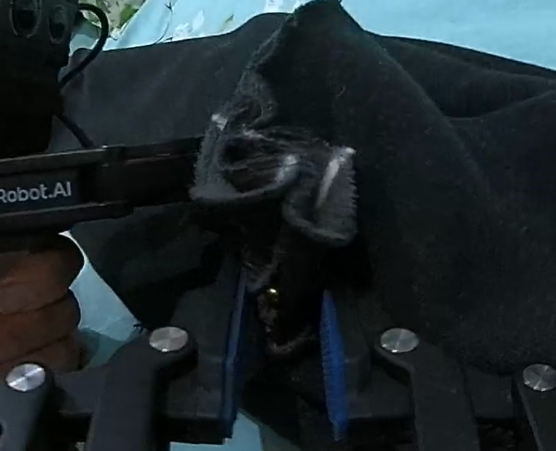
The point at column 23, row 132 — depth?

16.1 cm

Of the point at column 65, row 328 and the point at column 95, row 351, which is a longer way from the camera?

The point at column 95, row 351

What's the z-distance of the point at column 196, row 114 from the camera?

24.2 cm

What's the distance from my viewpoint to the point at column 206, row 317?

9.2 cm

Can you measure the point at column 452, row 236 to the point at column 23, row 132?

15.5 cm

